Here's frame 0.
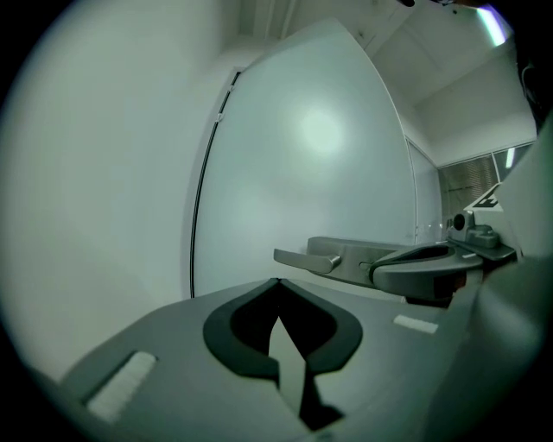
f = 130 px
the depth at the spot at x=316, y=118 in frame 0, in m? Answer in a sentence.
I'd say 0.630 meters.
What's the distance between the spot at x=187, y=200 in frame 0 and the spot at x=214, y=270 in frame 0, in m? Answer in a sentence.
My estimate is 0.425 meters.
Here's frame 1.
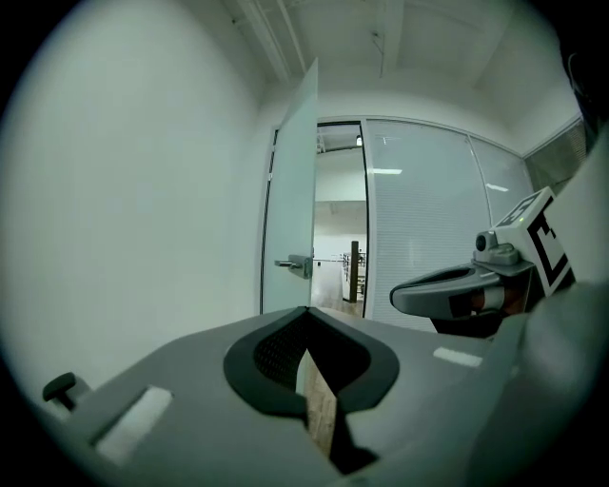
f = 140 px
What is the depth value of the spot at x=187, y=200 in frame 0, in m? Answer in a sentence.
It's 0.642 meters away.
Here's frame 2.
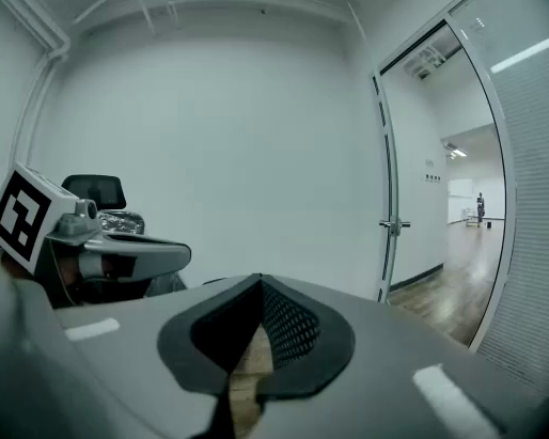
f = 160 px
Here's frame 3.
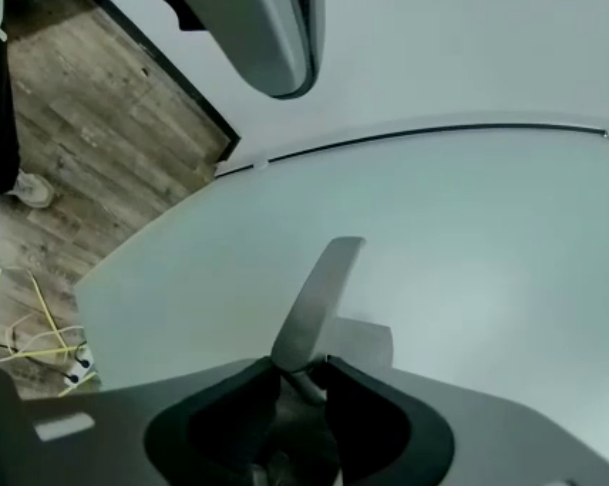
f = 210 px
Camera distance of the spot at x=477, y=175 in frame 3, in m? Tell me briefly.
Roughly 0.426 meters.
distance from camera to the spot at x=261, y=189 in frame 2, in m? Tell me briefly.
Depth: 1.193 meters.
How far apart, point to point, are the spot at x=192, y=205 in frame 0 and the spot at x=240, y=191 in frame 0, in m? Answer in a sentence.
The distance is about 0.289 meters.
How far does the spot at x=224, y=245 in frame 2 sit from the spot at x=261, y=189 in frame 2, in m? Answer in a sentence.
It's about 0.506 meters.
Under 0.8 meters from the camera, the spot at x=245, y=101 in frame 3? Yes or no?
no
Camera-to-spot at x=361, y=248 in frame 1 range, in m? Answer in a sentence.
I'd say 1.046 meters.
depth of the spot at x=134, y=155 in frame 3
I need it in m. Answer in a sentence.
It's roughly 0.767 meters from the lens.
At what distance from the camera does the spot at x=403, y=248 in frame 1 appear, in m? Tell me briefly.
About 0.921 meters.
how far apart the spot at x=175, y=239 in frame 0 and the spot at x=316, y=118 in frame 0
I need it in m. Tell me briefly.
Roughly 1.054 meters.
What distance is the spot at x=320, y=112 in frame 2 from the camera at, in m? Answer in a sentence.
It's roughly 1.210 meters from the lens.
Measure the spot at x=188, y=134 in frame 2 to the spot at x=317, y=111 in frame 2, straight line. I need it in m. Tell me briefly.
About 1.096 meters.
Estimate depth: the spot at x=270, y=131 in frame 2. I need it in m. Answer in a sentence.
It's about 1.145 meters away.
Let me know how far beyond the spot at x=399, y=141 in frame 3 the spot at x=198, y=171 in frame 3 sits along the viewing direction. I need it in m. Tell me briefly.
About 0.432 meters.
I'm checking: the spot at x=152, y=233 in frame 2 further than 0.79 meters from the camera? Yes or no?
yes
